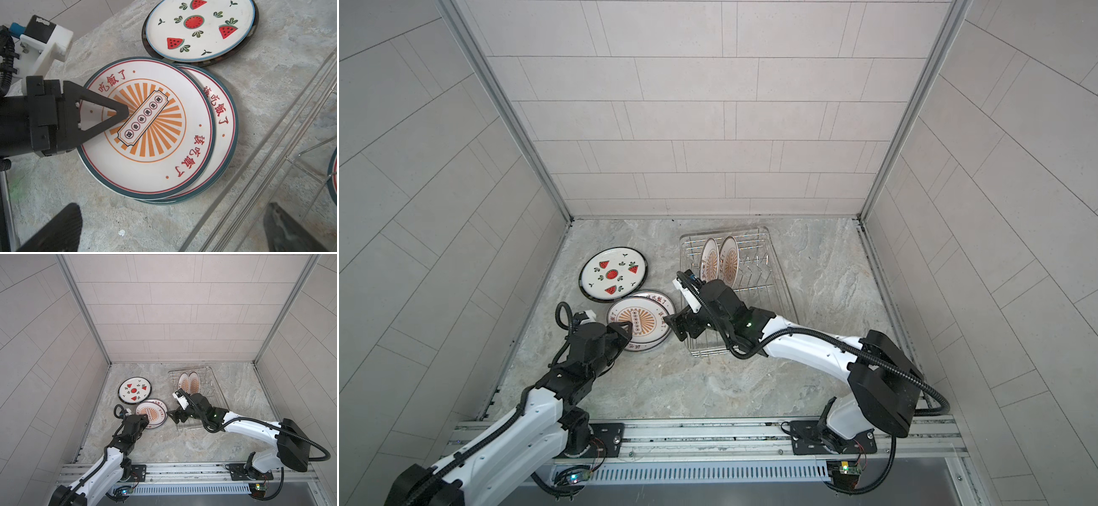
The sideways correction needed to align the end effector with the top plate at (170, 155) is 0.7 cm to the right.
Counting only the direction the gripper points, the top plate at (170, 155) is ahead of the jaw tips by 13.7 cm.
